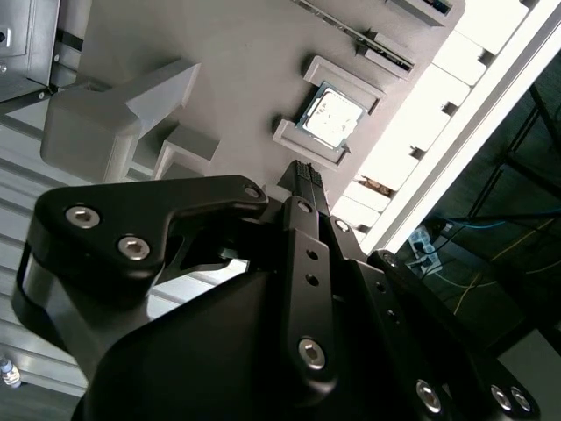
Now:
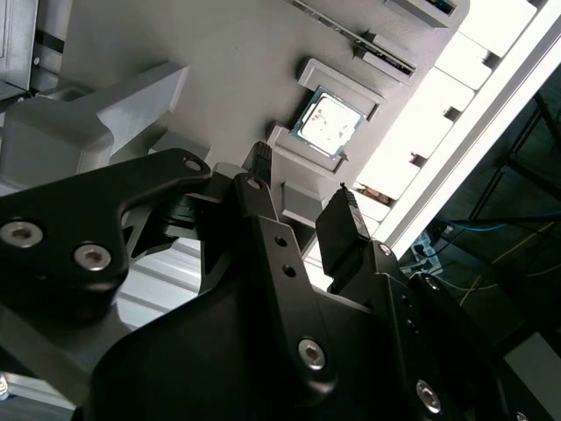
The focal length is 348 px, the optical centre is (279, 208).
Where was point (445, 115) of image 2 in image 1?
[443, 109]
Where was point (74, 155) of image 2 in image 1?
[109, 139]
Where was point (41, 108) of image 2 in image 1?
[81, 96]
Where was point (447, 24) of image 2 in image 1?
[444, 23]
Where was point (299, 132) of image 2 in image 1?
[304, 126]
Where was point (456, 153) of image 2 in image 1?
[453, 146]
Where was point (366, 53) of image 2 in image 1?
[368, 51]
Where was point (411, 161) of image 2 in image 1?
[411, 154]
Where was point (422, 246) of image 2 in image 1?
[421, 244]
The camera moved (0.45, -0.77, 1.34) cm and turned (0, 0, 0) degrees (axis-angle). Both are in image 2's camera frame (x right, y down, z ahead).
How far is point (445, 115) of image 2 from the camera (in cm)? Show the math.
In image 1: (443, 109)
Lens distortion: small
With the camera's turn undone = (443, 109) rotated by (0, 0, 0) degrees = (443, 109)
Shift in y = 109 − 115 = -6 px, too small to triangulate
Estimated depth ≈ 24.9 cm
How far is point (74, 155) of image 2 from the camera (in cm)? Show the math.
In image 1: (109, 139)
Lens distortion: small
With the camera's turn undone = (109, 139) rotated by (0, 0, 0) degrees = (109, 139)
Shift in x = 109 − 74 = 35 px
Pixels from centre = 109 − 279 = -170 px
Depth = (focal length × move right − pixels from centre × move ahead) ÷ shift = (348 × 0.45 − (-170) × 1.34) ÷ 35 = (156.6 − (-227.8)) ÷ 35 = 384.4 ÷ 35 = 11.0 cm
